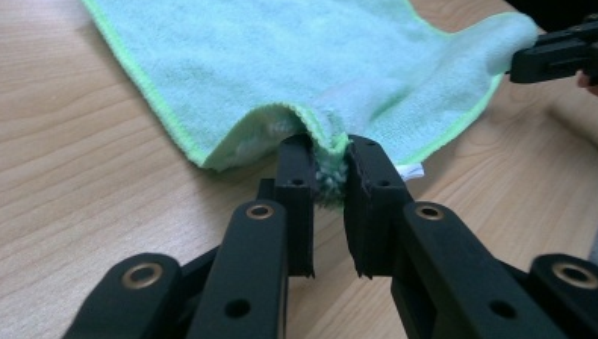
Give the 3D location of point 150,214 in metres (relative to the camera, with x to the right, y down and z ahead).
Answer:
(-0.059, 0.018, 0.132)

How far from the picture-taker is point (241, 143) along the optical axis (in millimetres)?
128

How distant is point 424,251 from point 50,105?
16.2cm

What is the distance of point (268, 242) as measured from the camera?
0.06 metres

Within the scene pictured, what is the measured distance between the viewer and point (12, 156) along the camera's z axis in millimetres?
128

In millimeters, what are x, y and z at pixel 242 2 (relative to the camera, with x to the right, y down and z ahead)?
(-38, -115, 225)

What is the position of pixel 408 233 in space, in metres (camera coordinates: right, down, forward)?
(0.024, 0.014, 0.071)

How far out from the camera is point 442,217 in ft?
0.24

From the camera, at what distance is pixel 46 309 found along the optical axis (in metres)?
0.10

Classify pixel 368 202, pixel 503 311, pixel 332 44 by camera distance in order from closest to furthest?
pixel 503 311, pixel 368 202, pixel 332 44

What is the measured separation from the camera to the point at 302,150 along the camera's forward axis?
10.0cm

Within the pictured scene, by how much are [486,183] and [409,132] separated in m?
0.07

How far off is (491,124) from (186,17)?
22.9 centimetres

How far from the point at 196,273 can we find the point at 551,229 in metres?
0.23

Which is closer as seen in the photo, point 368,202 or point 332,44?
point 368,202

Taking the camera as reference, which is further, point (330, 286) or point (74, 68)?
point (74, 68)

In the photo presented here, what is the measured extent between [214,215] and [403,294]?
0.09 m

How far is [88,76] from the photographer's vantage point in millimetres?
159

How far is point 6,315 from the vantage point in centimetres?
10.2

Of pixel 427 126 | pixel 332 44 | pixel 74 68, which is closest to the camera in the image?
pixel 74 68

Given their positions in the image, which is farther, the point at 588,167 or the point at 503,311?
the point at 588,167

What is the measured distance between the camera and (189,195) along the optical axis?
14.1 cm

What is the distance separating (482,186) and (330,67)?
12.4cm
